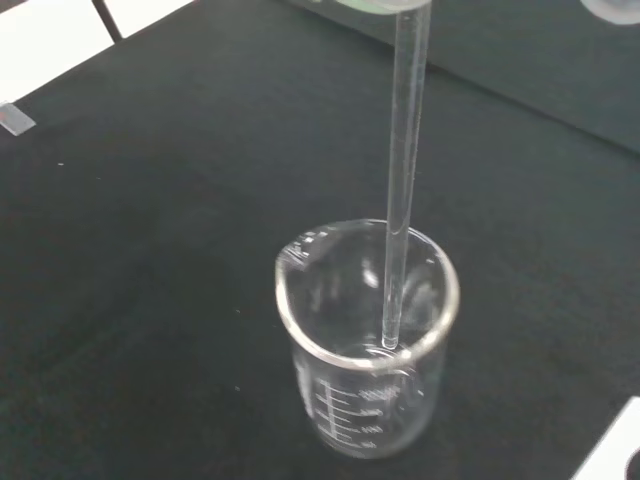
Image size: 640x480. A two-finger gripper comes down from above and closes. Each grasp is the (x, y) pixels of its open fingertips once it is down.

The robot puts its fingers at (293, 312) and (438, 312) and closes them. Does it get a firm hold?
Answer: No

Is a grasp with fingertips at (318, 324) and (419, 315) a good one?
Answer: No

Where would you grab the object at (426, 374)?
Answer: [[254, 317], [478, 308]]

